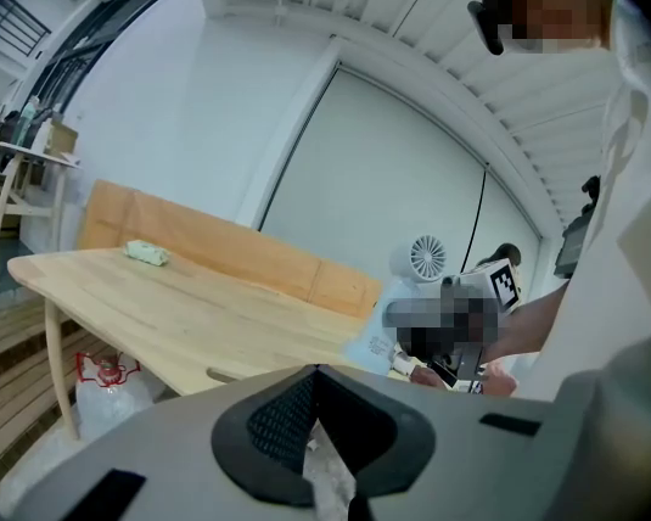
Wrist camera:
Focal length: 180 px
Need the camera-distance difference: the surface at (251, 158) minus the pale green cloth at (146, 253). I need it in mm. No need to be exact. Don't use digits.
Four hundred thirteen millimetres

Between the pale green cloth at (146, 253) and the surface at (161, 246), what's the distance? I need it in mm. No need to be exact. Don't use digits.
Three hundred fifty-six millimetres

How far away does the surface at (259, 347) sit from the point where this was shot? I need it in mm. No need to be exact. Don't use digits.
Four hundred three millimetres

The surface at (161, 246) vs the surface at (330, 381), which is nearer the lens?
The surface at (330, 381)

